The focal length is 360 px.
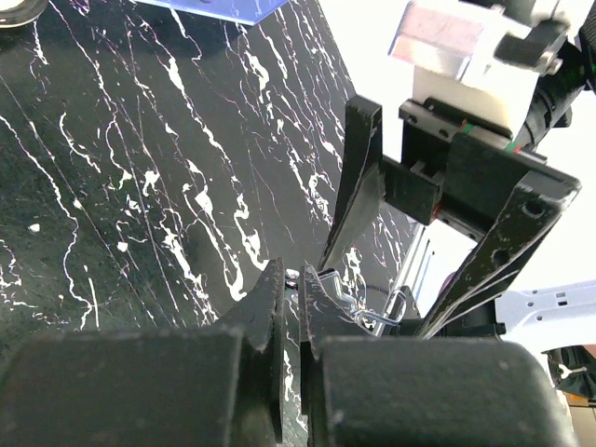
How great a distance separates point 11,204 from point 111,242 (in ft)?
0.179

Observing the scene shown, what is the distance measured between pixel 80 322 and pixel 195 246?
9.5cm

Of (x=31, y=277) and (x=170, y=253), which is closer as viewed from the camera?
(x=31, y=277)

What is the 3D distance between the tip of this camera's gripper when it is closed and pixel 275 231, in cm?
21.1

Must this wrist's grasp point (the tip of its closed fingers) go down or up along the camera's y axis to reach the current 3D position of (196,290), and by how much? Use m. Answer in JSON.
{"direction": "down", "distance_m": 0.027}

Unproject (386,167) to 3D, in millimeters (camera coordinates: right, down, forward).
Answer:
(58, -40, 242)

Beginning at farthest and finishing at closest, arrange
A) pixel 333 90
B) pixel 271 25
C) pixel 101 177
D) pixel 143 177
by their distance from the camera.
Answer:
pixel 333 90 → pixel 271 25 → pixel 143 177 → pixel 101 177

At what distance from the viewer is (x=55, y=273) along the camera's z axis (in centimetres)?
19.7

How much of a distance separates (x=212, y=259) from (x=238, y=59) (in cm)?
21.8

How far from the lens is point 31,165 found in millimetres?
199

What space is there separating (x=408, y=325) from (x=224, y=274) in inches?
11.96

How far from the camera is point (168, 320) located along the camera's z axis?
24.4 cm

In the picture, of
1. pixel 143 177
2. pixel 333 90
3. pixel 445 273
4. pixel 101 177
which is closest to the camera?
pixel 101 177

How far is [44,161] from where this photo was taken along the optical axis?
205 millimetres

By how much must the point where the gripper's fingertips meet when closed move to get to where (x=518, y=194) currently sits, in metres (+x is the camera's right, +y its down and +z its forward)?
(0.100, -0.034, 0.013)

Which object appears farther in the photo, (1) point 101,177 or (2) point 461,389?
(1) point 101,177

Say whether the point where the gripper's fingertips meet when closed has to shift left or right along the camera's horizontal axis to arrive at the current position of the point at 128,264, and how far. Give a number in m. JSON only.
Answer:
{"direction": "left", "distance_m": 0.107}

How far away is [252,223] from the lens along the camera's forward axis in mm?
335

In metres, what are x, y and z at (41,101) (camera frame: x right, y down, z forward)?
(-0.151, -0.074, 0.211)

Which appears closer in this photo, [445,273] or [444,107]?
[444,107]

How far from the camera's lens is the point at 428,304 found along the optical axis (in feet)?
2.197

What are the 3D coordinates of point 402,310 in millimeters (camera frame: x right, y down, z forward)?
(154, 125, 541)

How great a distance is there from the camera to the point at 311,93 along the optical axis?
48.7 cm

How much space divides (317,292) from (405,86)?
613 millimetres

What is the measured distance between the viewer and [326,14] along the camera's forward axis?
0.594 m

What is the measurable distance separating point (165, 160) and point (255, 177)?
9.9cm

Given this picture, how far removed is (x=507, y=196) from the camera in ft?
0.609
